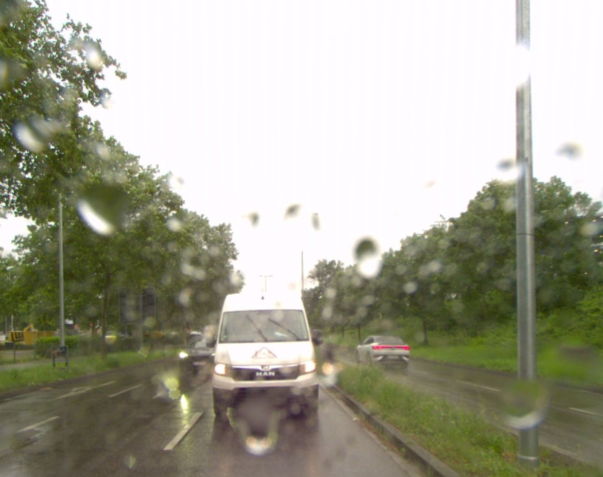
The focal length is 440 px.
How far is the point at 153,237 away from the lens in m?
23.3

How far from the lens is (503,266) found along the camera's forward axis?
2466 cm

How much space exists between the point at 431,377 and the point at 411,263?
21750 millimetres

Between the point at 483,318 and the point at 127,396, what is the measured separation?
136 ft

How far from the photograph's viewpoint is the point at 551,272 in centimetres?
2396

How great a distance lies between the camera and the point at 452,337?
3971 cm

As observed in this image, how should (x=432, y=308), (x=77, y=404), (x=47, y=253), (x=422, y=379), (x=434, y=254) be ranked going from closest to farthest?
1. (x=77, y=404)
2. (x=422, y=379)
3. (x=47, y=253)
4. (x=432, y=308)
5. (x=434, y=254)

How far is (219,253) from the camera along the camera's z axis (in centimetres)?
4633

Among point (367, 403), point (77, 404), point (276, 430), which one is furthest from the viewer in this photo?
point (77, 404)

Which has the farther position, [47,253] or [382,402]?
[47,253]

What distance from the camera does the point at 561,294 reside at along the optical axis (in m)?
21.2

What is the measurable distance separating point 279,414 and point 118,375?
15.0 m

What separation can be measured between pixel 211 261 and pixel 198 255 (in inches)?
110

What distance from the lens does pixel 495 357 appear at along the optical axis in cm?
2434

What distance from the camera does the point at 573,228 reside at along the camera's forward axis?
24.9 m

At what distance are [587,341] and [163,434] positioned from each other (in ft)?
83.0

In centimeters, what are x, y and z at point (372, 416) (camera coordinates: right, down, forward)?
(117, 293, 702)

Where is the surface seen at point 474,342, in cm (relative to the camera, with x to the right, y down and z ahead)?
(1349, 817, 3490)

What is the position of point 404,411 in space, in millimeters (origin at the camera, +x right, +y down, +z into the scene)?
(1701, 2868, 7085)

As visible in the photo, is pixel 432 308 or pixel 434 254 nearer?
pixel 432 308

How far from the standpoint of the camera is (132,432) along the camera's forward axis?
23.3 feet

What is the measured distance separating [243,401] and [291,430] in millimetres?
957

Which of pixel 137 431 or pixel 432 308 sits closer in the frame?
pixel 137 431
